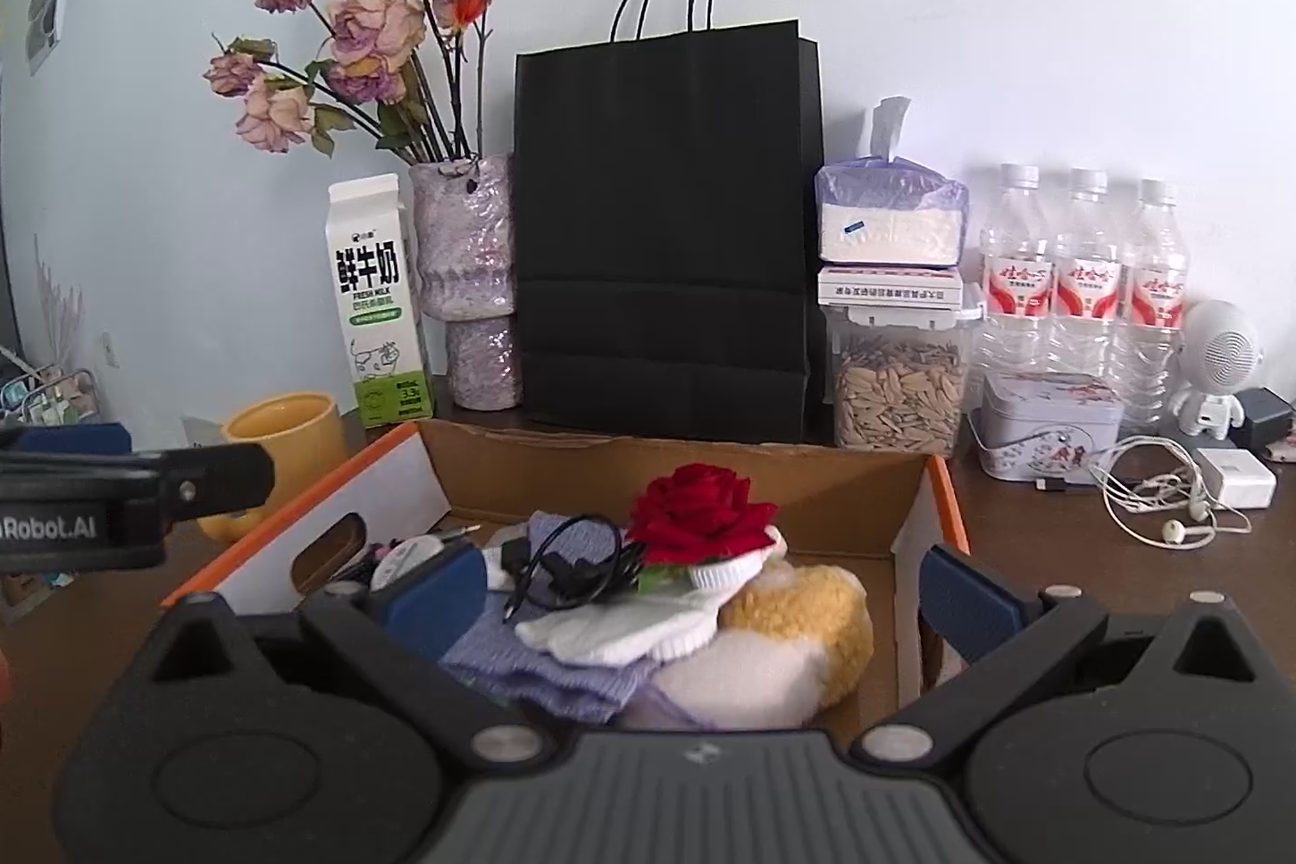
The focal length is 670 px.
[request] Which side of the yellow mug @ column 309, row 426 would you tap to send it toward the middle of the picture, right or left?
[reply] Left
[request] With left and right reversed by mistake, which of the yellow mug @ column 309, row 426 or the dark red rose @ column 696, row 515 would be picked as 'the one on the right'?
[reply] The yellow mug
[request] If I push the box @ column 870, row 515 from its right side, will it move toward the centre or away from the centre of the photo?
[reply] Toward the centre
